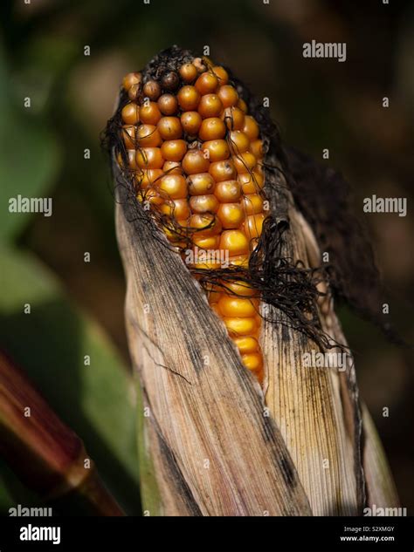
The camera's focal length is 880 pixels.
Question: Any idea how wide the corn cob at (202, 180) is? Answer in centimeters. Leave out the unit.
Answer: 3.9

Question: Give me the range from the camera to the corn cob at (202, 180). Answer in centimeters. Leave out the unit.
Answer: 26.3

